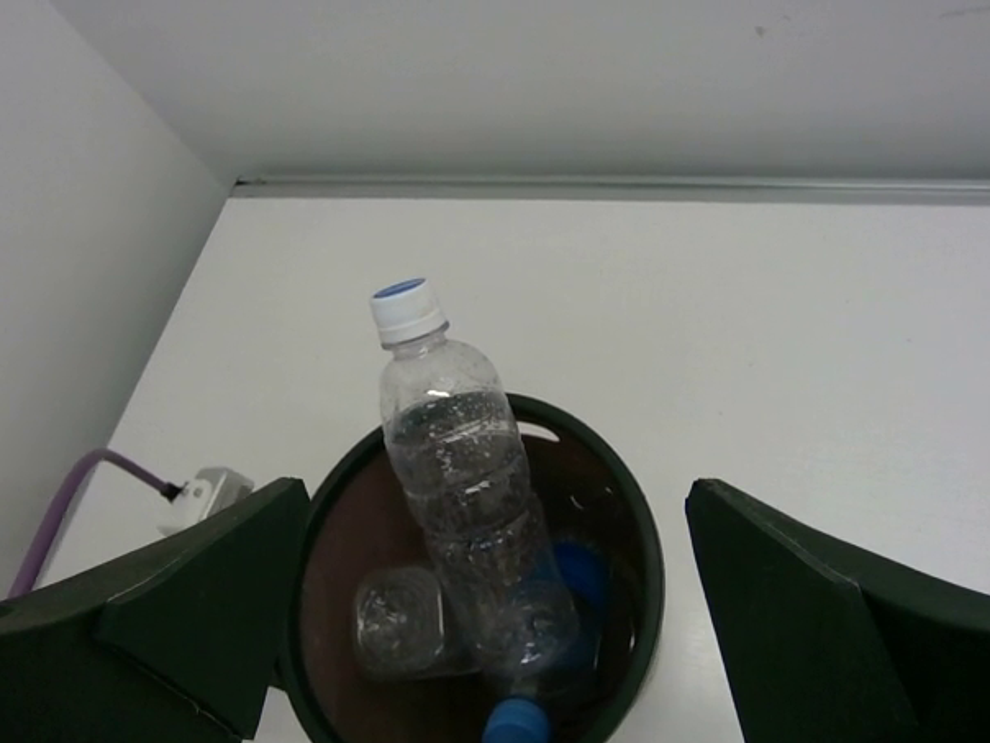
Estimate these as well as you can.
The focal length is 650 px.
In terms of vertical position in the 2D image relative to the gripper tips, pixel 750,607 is further down.
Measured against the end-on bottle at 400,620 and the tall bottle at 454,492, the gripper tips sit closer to the tall bottle.
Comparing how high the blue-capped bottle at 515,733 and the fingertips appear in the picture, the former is lower.
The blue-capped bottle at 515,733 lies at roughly 31cm from the camera.
